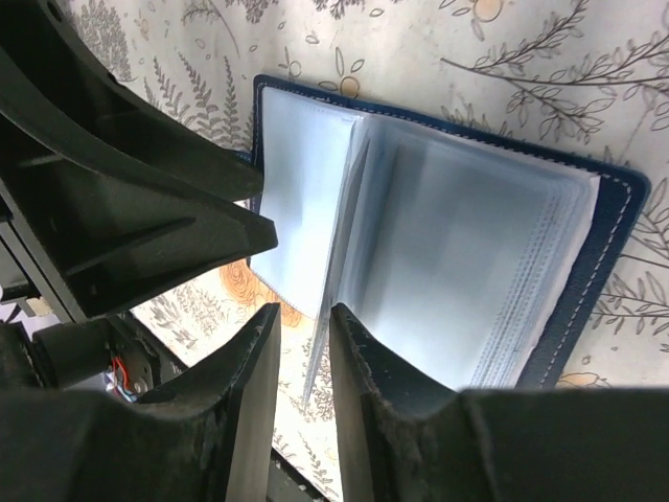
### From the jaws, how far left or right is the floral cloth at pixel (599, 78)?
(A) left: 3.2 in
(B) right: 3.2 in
(B)

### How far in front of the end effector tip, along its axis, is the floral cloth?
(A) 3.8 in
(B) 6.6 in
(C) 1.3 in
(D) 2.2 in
(C)

